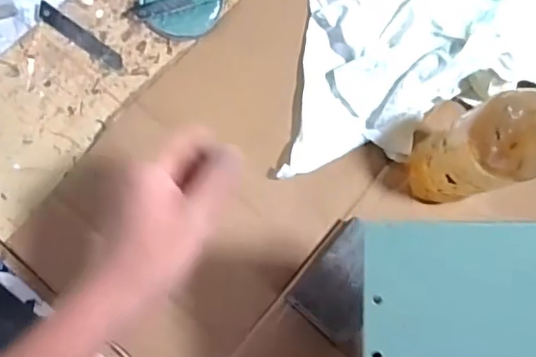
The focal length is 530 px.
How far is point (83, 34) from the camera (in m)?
0.511
